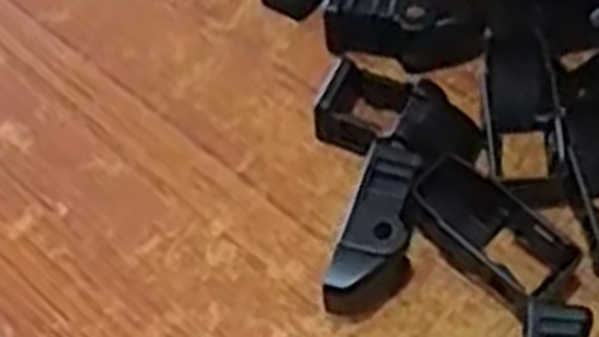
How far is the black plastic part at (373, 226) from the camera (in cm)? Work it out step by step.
Edges: (399, 142), (344, 295)
Real size ≈ 4.8 cm
Size in the image = sqrt((399 - 344)^2 + (295 - 142)^2) = 163 px
Focal length ≈ 1160 px
Depth = focal length * real size / size in the image = 1160 * 4.8 / 163 = 34.2 cm
